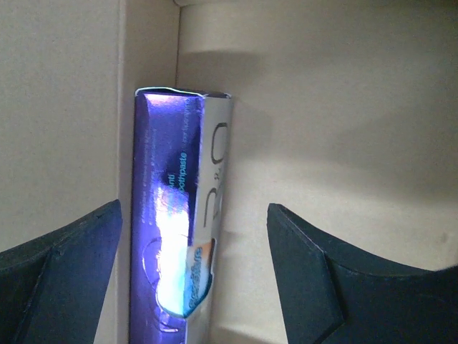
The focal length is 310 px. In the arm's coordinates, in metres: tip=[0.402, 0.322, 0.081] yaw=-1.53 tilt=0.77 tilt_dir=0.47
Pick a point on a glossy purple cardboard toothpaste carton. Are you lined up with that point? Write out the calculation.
Glossy purple cardboard toothpaste carton: pixel (182, 117)
Going straight down, the gripper lands at: (235, 181)
Gap right in the picture ~ -0.011 m
Gap up in the picture ~ 0.042 m
Picture right, in the arm's axes = (cos(yaw), sin(yaw)) = (cos(-1.53), sin(-1.53)) = (0.041, -0.999)
Picture up, in the arm's axes = (-sin(yaw), cos(yaw)) = (0.999, 0.041)
Move = gap right * picture right + gap up * picture up = -0.011 * (0.041, -0.999) + 0.042 * (0.999, 0.041) = (0.042, 0.013) m
Goal = tip + move = (0.402, 0.322) + (0.042, 0.013) = (0.444, 0.335) m
Length of the move = sqrt(0.042**2 + 0.013**2) = 0.044 m
Lined up (within 0.02 m)? 0.044 >= 0.02, so no
